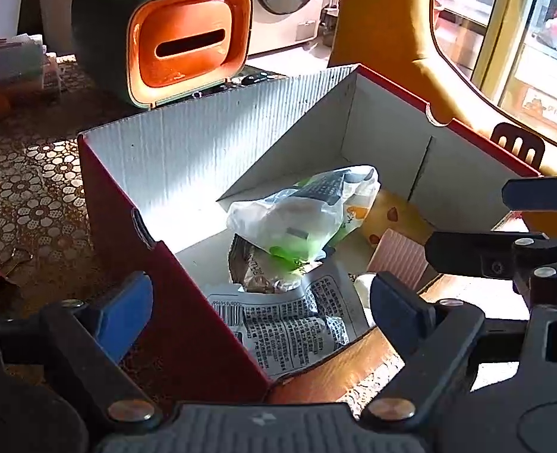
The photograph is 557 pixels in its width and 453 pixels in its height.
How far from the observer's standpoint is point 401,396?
2.64 inches

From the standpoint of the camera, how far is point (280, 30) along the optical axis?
2.017m

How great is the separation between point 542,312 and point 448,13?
2.755 m

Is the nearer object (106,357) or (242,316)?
(106,357)

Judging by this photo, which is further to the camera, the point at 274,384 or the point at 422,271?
the point at 422,271

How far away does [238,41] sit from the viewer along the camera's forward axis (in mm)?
532

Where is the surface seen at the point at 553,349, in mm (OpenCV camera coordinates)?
(60, 29, 82)

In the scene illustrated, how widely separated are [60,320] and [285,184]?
35.4cm

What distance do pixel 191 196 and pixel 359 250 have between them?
0.150 metres

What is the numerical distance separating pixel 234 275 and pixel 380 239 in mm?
130

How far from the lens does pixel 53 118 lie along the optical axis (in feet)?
1.546

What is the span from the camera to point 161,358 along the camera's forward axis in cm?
27.9

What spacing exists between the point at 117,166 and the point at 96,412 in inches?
10.53

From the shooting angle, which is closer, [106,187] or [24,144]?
[106,187]

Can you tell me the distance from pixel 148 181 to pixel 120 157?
0.038m

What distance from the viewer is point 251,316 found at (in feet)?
0.862

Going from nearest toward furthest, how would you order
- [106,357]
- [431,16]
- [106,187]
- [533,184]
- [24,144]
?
[106,357] < [533,184] < [106,187] < [24,144] < [431,16]

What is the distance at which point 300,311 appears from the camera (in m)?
0.265

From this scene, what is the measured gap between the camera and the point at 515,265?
14.7cm

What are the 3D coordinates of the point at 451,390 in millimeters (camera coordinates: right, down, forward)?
(30, 30, 71)

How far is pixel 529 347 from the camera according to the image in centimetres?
7.5

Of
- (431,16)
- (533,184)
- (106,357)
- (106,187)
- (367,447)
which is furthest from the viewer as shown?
(431,16)

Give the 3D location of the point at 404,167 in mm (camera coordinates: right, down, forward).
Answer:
(122, -55, 417)
